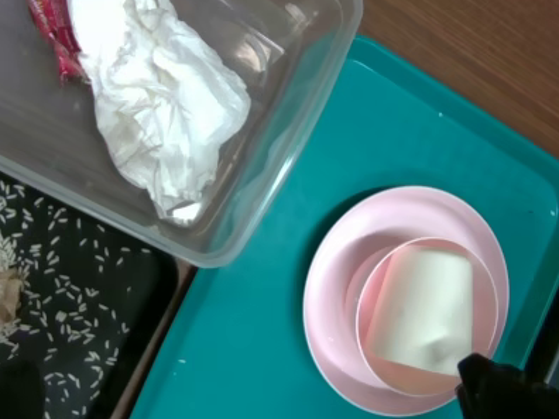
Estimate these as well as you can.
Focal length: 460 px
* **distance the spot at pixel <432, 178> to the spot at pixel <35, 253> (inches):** 13
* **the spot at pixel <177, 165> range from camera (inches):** 12
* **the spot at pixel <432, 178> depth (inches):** 16
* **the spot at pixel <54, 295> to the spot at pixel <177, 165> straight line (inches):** 5
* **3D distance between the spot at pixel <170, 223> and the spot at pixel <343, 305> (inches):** 6
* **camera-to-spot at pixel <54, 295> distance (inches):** 12
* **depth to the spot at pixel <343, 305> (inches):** 15
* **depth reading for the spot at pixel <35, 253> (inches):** 12
